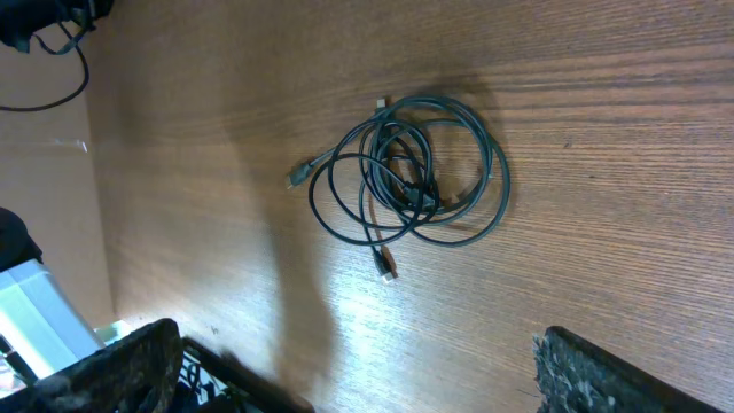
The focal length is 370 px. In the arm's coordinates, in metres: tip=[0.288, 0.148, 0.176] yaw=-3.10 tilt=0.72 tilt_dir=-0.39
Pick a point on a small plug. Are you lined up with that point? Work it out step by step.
Small plug: pixel (302, 171)
Where the gripper would land, going straight down: (546, 228)
Error right in the image ≈ -0.227 m
Error up in the image ≈ 0.026 m
Image right, in the arm's axes = (cos(yaw), sin(yaw)) = (cos(-3.10), sin(-3.10)) = (-0.999, -0.042)
Image up, in the arm's axes = (-sin(yaw), cos(yaw)) = (0.042, -0.999)
Move = error right * image right + error up * image up = -0.227 * (-0.999, -0.042) + 0.026 * (0.042, -0.999) = (0.228, -0.016) m
Target = tip + move = (0.288, 0.148) + (0.228, -0.016) = (0.516, 0.132) m
Length of the move = sqrt(0.228^2 + (-0.016)^2) = 0.229 m
Lined up (within 0.02 m)? 0.229 >= 0.02, so no
